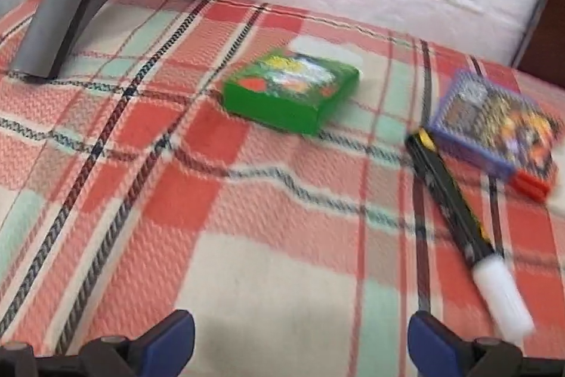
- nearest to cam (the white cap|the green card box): the white cap
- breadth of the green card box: 0.07 m
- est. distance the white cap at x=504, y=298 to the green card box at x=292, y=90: 0.15 m
